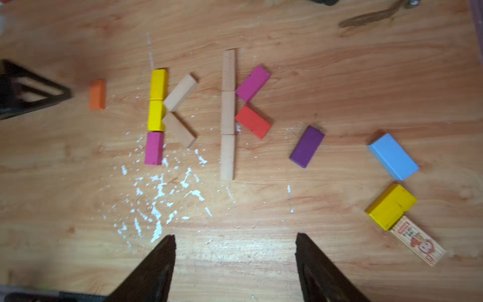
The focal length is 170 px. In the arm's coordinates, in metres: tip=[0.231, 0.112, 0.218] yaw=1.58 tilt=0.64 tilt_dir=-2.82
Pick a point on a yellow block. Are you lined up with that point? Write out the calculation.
Yellow block: pixel (396, 200)
Spot straight below the gripper: (264, 195)
Error right in the image ≈ 0.190 m
Error up in the image ≈ 0.001 m
Image right, in the arm's axes = (cos(yaw), sin(yaw)) = (cos(1.58), sin(1.58)) = (-0.009, 1.000)
Image up, in the arm's axes = (-sin(yaw), cos(yaw)) = (-1.000, -0.009)
Move = error right × image right + error up × image up = 0.190 × (-0.009, 1.000) + 0.001 × (-1.000, -0.009) = (-0.003, 0.190) m
Target = tip + move = (0.231, 0.112) + (-0.003, 0.190) = (0.228, 0.302) m
Length of the move = √((-0.003)² + 0.190²) = 0.190 m
Lined up (within 0.02 m)? 0.190 ≥ 0.02, so no
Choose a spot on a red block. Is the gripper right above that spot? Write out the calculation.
Red block: pixel (247, 117)
Spot straight below the gripper: (264, 195)
Error right in the image ≈ -0.026 m
Error up in the image ≈ 0.127 m
Image right, in the arm's axes = (cos(yaw), sin(yaw)) = (cos(1.58), sin(1.58)) = (-0.009, 1.000)
Image up, in the arm's axes = (-sin(yaw), cos(yaw)) = (-1.000, -0.009)
Move = error right × image right + error up × image up = -0.026 × (-0.009, 1.000) + 0.127 × (-1.000, -0.009) = (-0.127, -0.027) m
Target = tip + move = (0.231, 0.112) + (-0.127, -0.027) = (0.104, 0.085) m
Length of the move = √((-0.127)² + (-0.027)²) = 0.130 m
Lined up (within 0.02 m)? 0.130 ≥ 0.02, so no
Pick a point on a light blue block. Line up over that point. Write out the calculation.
Light blue block: pixel (386, 149)
Spot straight below the gripper: (264, 195)
Error right in the image ≈ 0.183 m
Error up in the image ≈ 0.070 m
Image right, in the arm's axes = (cos(yaw), sin(yaw)) = (cos(1.58), sin(1.58)) = (-0.009, 1.000)
Image up, in the arm's axes = (-sin(yaw), cos(yaw)) = (-1.000, -0.009)
Move = error right × image right + error up × image up = 0.183 × (-0.009, 1.000) + 0.070 × (-1.000, -0.009) = (-0.072, 0.182) m
Target = tip + move = (0.231, 0.112) + (-0.072, 0.182) = (0.159, 0.294) m
Length of the move = √((-0.072)² + 0.182²) = 0.196 m
Lined up to begin with (within 0.02 m)? 0.196 ≥ 0.02, so no
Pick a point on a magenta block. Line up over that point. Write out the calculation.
Magenta block: pixel (253, 83)
Spot straight below the gripper: (264, 195)
Error right in the image ≈ -0.013 m
Error up in the image ≈ 0.186 m
Image right, in the arm's axes = (cos(yaw), sin(yaw)) = (cos(1.58), sin(1.58)) = (-0.009, 1.000)
Image up, in the arm's axes = (-sin(yaw), cos(yaw)) = (-1.000, -0.009)
Move = error right × image right + error up × image up = -0.013 × (-0.009, 1.000) + 0.186 × (-1.000, -0.009) = (-0.186, -0.015) m
Target = tip + move = (0.231, 0.112) + (-0.186, -0.015) = (0.045, 0.097) m
Length of the move = √((-0.186)² + (-0.015)²) = 0.187 m
Lined up to begin with (within 0.02 m)? 0.187 ≥ 0.02, so no
